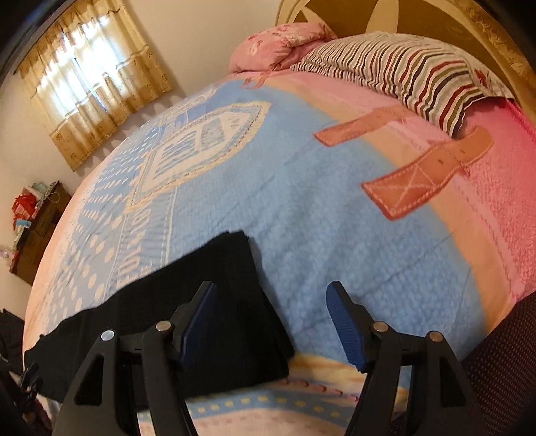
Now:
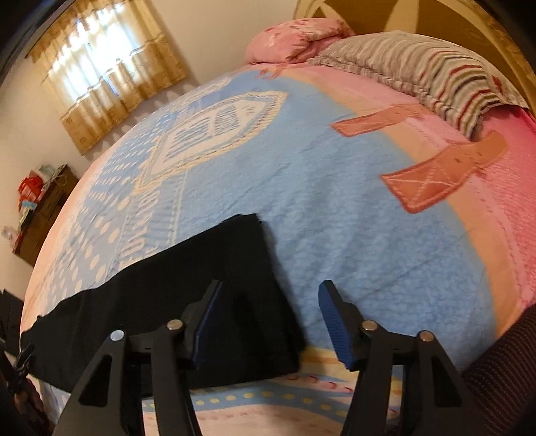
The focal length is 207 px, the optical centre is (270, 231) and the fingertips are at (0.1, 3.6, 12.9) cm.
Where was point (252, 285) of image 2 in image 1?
[242, 300]
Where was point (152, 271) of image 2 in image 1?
[149, 288]
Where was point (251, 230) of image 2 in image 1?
[239, 247]
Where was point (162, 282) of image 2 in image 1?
[159, 300]
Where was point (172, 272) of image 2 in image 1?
[167, 290]
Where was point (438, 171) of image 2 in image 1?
[420, 174]
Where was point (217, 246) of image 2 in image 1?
[208, 264]
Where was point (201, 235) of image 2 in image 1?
[192, 253]
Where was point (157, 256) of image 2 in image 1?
[152, 274]
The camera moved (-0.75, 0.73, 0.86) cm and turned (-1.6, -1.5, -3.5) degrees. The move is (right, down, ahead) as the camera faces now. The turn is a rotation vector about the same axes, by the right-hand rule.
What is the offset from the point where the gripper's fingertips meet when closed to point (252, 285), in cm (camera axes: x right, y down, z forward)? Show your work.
Match in image 1: (242, 300)
Lens distortion: small
Corrected for the turn = (242, 300) rotated by (1.6, 1.5, 3.5) degrees = (244, 292)
Parallax in x = 244 - 252 = -8 px, too small to triangulate
Estimated depth ~ 13.3 cm
Right of the camera = (x - centre x) * depth / focal length = (252 - 270) * 13.3 / 207 = -1.2 cm
Down from the camera = (y - centre y) * depth / focal length = (285 - 231) * 13.3 / 207 = 3.5 cm
From the fingertips = (right, down, depth) - fingertips = (-1.2, 3.5, 13.3) - (0.1, 3.6, 12.9) = (-1.3, -0.1, 0.4) cm
Would closing now pinch that exact spot? yes
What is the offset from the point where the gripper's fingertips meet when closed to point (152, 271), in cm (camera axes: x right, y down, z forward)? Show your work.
Match in image 1: (149, 288)
Lens distortion: too large to triangulate
Estimated depth ~ 16.5 cm
Right of the camera ~ -10.8 cm
Down from the camera ~ 3.6 cm
From the fingertips = (right, down, depth) - fingertips = (-10.8, 3.6, 16.5) - (0.1, 3.6, 12.9) = (-10.9, 0.0, 3.6) cm
Would closing now pinch that exact spot? no
